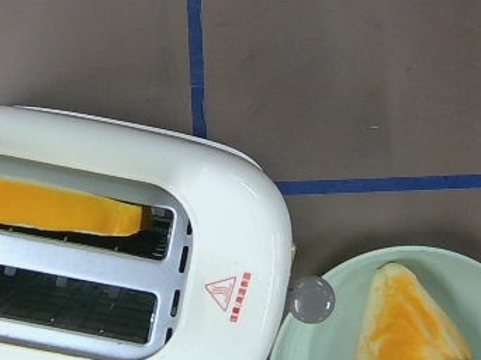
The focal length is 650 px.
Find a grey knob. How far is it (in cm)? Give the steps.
Position in the image: (310, 297)
Endpoints: (287, 300), (335, 300)
Apparent size = 335 − 287 = 48 px
Actual size ≈ 2.5 cm
Depth = focal length × actual size ÷ apparent size = 650 × 2.5 ÷ 48 = 33.9 cm
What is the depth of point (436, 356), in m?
0.441
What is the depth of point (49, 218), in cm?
24.0
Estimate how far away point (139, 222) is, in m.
0.320
